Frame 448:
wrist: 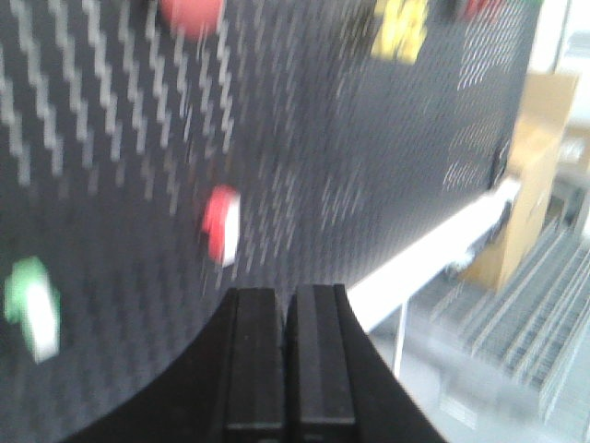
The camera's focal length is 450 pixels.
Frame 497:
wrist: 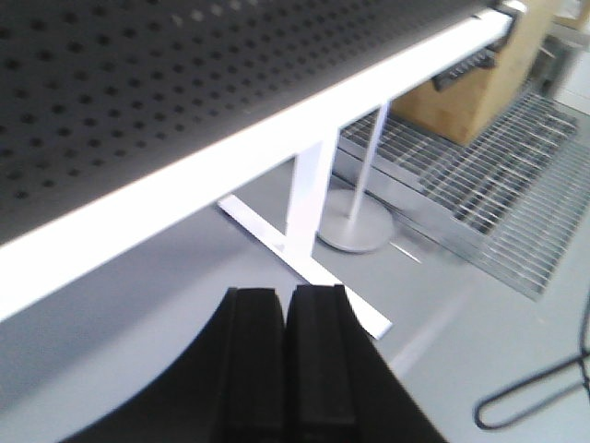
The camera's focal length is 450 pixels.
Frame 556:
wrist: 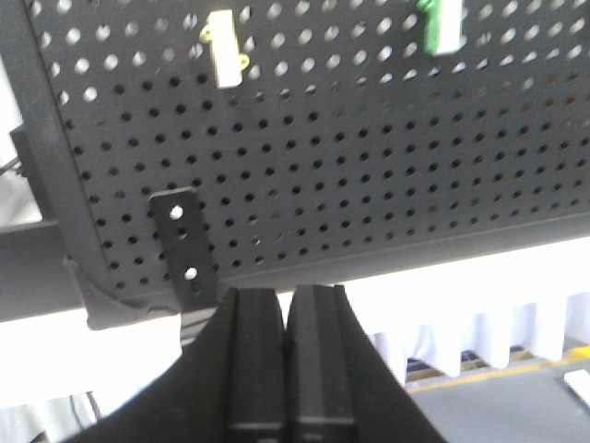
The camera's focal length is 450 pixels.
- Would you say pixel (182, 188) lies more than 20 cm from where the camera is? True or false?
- true
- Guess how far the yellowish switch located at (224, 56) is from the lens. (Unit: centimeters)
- 25.4 cm
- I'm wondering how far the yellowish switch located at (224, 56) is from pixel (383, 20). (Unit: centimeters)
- 9.9 cm
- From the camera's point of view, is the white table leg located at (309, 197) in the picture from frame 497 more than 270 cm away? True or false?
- false
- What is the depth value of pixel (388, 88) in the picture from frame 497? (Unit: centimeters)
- 50.4 cm
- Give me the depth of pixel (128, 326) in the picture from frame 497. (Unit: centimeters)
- 118.7 cm
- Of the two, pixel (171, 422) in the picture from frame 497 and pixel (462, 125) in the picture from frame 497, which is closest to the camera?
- pixel (171, 422) in the picture from frame 497
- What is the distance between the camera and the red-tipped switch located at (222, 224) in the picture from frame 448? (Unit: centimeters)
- 31.8 cm
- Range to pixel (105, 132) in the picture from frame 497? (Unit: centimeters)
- 29.0 cm
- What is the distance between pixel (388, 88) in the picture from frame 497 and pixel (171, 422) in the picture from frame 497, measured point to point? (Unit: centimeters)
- 48.3 cm
